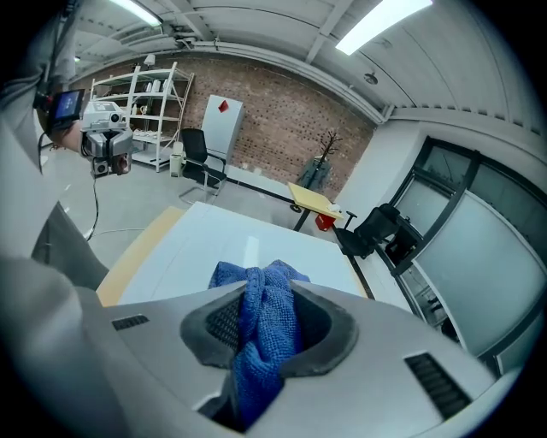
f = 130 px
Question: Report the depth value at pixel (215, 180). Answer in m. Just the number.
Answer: 1.670

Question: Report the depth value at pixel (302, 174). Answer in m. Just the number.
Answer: 2.709

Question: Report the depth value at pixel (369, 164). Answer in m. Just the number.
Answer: 2.218

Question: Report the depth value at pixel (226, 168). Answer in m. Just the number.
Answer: 2.450

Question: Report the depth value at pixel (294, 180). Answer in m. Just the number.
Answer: 2.886

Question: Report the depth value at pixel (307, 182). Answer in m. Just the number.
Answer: 2.676

